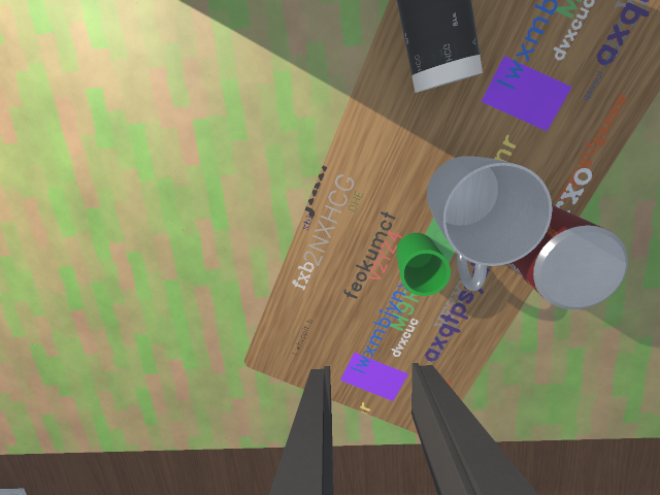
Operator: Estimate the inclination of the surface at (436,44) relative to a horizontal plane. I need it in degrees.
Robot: 19
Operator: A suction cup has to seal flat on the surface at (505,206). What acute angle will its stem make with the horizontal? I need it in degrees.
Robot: 4
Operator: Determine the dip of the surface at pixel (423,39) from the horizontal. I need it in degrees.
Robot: 39
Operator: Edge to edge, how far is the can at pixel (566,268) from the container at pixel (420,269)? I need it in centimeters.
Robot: 6.0
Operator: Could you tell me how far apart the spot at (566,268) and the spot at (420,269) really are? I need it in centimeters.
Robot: 14.8
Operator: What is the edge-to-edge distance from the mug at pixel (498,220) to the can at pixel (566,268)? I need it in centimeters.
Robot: 0.7
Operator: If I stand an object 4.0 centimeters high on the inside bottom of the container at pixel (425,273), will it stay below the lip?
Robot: yes
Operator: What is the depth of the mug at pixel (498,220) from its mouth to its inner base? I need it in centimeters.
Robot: 10.8
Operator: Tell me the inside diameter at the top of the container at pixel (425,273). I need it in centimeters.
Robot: 4.0
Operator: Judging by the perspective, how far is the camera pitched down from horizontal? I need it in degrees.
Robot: 72
